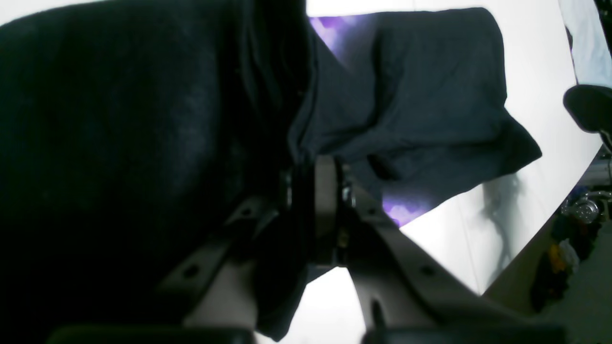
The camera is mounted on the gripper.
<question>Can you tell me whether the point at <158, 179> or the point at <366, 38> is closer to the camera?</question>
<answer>The point at <158, 179>.</answer>
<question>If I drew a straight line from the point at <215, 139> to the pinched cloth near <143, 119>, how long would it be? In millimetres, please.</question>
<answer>29 mm.</answer>
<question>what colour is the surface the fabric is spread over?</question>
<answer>white</answer>
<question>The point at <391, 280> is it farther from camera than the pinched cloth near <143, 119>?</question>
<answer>No.</answer>
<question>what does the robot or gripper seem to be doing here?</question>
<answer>it seems to be handling a piece of dark cloth, maybe to fold or straighten it.</answer>
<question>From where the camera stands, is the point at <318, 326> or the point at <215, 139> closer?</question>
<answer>The point at <215, 139>.</answer>
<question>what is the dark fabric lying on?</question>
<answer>the dark fabric is lying on a white surface.</answer>
